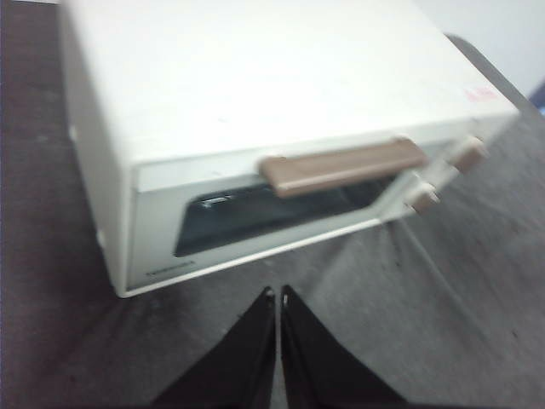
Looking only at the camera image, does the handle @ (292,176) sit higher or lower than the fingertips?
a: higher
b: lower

a: higher

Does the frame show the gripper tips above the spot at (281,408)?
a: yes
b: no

a: yes

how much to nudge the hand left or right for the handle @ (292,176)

right: 0.3 in

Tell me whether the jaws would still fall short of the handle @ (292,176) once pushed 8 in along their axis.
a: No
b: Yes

a: No

